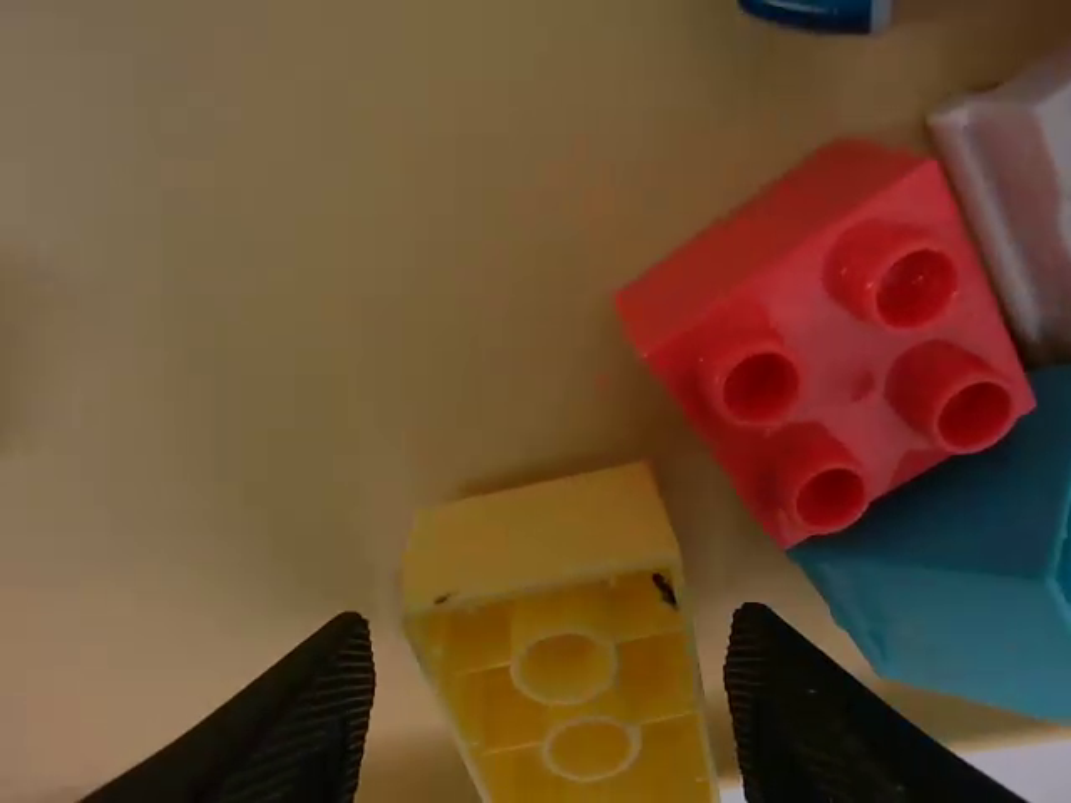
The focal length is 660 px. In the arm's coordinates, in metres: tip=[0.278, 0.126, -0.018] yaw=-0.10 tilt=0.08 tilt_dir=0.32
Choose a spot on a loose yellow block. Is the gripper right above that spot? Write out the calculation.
Loose yellow block: at (544, 542)
Where the gripper would land: (553, 644)
Gap right in the picture ≈ -0.001 m
Gap up in the picture ≈ 0.022 m
Picture right, in the arm's axes = (cos(yaw), sin(yaw)) = (cos(-0.10), sin(-0.10)) = (0.995, -0.100)
Picture up, in the arm's axes = (-sin(yaw), cos(yaw)) = (0.100, 0.995)
Move = gap right * picture right + gap up * picture up = -0.001 * (0.995, -0.100) + 0.022 * (0.100, 0.995) = (0.001, 0.022) m
Target = tip + move = (0.278, 0.126) + (0.001, 0.022) = (0.279, 0.148) m
Length of the move = sqrt(0.001^2 + 0.022^2) = 0.022 m
Lined up (within 0.02 m)? 0.022 >= 0.02, so no
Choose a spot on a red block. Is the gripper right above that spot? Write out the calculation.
Red block: at (854, 335)
Where the gripper would land: (553, 644)
Gap right in the picture ≈ 0.029 m
Gap up in the picture ≈ 0.050 m
Picture right, in the arm's axes = (cos(yaw), sin(yaw)) = (cos(-0.10), sin(-0.10)) = (0.995, -0.100)
Picture up, in the arm's axes = (-sin(yaw), cos(yaw)) = (0.100, 0.995)
Move = gap right * picture right + gap up * picture up = 0.029 * (0.995, -0.100) + 0.050 * (0.100, 0.995) = (0.034, 0.047) m
Target = tip + move = (0.278, 0.126) + (0.034, 0.047) = (0.312, 0.173) m
Length of the move = sqrt(0.034^2 + 0.047^2) = 0.058 m
Lined up (within 0.02 m)? 0.058 >= 0.02, so no
